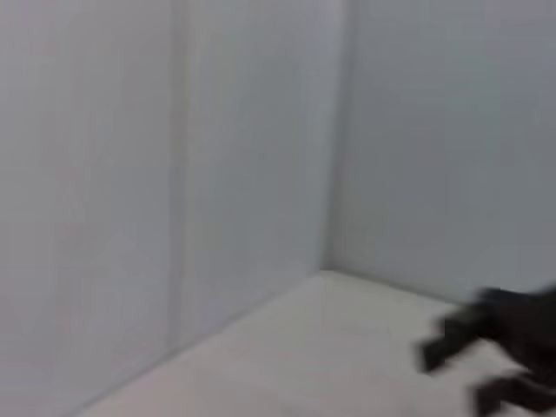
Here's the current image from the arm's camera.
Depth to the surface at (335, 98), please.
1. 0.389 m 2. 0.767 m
2
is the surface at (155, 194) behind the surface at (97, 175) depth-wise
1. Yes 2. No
1
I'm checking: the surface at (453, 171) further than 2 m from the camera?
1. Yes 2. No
2
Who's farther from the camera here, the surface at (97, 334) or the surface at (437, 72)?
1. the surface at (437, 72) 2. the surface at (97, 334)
1
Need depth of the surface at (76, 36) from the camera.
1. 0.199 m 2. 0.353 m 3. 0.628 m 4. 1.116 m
2
